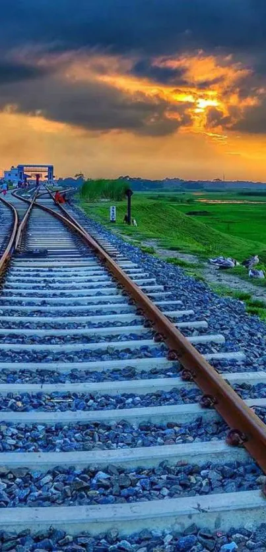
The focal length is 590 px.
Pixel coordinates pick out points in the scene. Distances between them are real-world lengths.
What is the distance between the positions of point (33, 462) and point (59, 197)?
3166 cm

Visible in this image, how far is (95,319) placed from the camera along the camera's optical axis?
6.29 m

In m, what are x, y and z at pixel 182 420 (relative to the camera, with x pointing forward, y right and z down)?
(3.80, 0.32, 0.93)

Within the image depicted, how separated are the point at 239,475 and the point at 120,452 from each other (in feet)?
2.20

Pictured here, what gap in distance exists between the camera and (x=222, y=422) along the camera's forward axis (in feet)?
12.0

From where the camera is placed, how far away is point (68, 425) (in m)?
3.73

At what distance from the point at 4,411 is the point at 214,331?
2.68m

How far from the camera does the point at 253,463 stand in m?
3.16

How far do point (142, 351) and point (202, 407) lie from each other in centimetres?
136

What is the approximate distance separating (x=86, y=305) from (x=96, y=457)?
12.8 ft

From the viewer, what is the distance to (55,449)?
11.2 feet

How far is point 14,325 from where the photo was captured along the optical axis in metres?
6.09

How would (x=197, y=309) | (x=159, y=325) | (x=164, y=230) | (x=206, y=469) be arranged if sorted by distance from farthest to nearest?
(x=164, y=230)
(x=197, y=309)
(x=159, y=325)
(x=206, y=469)

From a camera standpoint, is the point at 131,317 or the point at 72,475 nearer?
the point at 72,475

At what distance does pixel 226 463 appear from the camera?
322cm

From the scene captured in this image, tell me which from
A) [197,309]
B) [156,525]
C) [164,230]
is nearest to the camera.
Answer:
[156,525]

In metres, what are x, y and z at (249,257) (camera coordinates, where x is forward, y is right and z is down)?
(16.67, 3.28, -0.51)

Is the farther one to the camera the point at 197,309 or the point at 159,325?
the point at 197,309

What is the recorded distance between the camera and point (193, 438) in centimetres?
352

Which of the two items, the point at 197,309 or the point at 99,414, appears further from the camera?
the point at 197,309

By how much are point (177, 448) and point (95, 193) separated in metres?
35.8

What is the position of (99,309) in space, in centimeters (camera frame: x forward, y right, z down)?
(679, -39, 39)

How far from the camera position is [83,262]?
34.2ft
